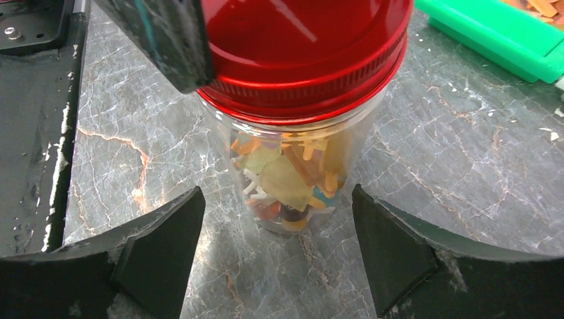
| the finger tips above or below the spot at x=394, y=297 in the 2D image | above |
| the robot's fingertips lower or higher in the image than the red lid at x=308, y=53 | lower |
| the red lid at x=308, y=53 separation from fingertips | 9.7 centimeters |
